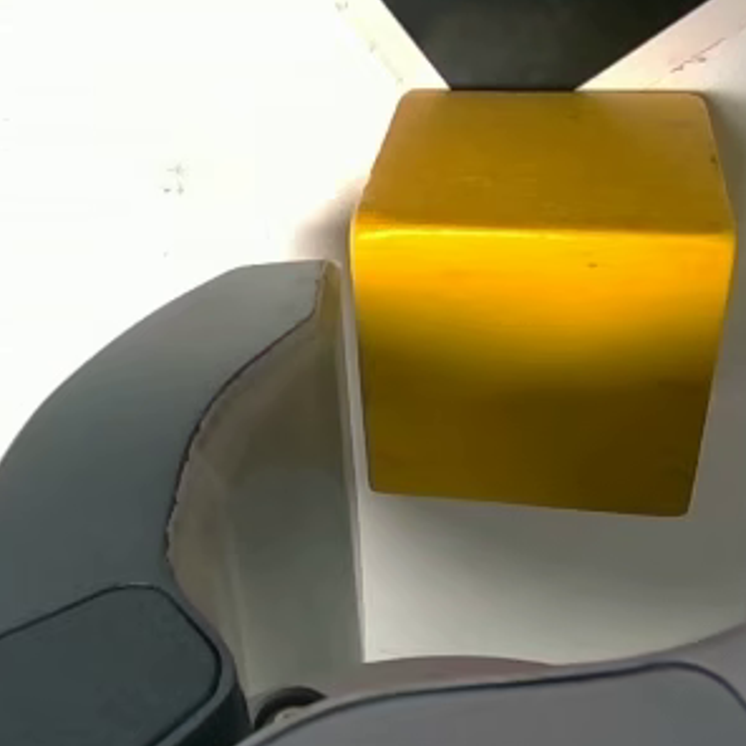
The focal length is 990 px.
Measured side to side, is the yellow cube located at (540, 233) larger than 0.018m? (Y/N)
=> Y
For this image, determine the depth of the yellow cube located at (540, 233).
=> approx. 101mm
